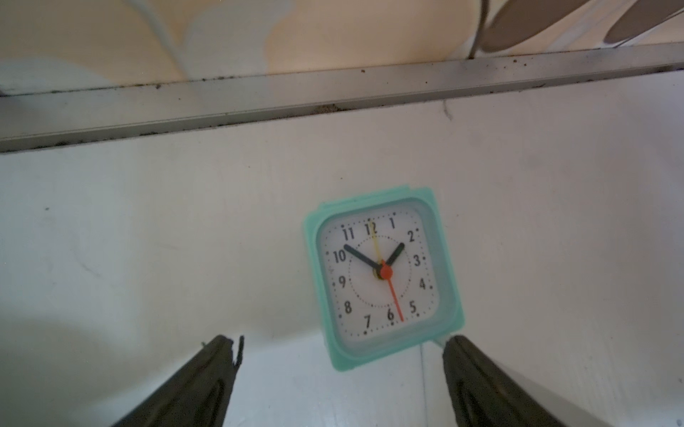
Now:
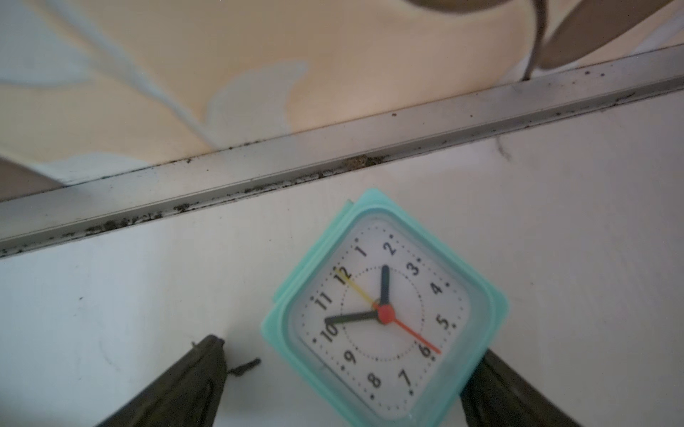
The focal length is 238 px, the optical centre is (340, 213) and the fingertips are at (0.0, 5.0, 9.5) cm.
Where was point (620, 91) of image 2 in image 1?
[535, 80]
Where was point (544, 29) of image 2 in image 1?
[486, 14]
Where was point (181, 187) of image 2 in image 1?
[150, 113]
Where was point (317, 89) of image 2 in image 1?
[298, 33]
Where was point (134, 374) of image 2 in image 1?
[117, 281]
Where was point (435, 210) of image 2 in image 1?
[391, 154]
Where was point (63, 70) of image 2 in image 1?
out of view
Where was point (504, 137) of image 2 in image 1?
[449, 101]
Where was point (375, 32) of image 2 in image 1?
out of view
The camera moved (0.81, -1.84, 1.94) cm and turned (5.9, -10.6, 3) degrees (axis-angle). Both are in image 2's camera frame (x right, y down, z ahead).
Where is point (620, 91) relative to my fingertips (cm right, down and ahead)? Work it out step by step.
Match in image 1: (535, 80)
Lens distortion: small, but non-square pixels can throw off triangulation
Depth by eye ≈ 14.9 cm
Right of the camera ≈ 17.5 cm
Down from the camera ≈ -7.2 cm
Offset = (right, down, depth) − fingertips = (17.5, -7.2, 14.9) − (0.0, 5.0, 9.5) = (17.5, -12.2, 5.4) cm
Between the fingers? no
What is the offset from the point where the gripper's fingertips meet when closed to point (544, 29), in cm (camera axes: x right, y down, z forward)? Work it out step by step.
Match in image 1: (486, 14)
Lens distortion: small, but non-square pixels can throw off triangulation
Depth by eye ≈ 11.7 cm
Right of the camera ≈ 10.0 cm
Down from the camera ≈ -8.5 cm
Offset = (right, down, depth) − fingertips = (10.0, -8.5, 11.7) − (0.0, 5.0, 9.5) = (10.0, -13.5, 2.2) cm
Between the fingers? no
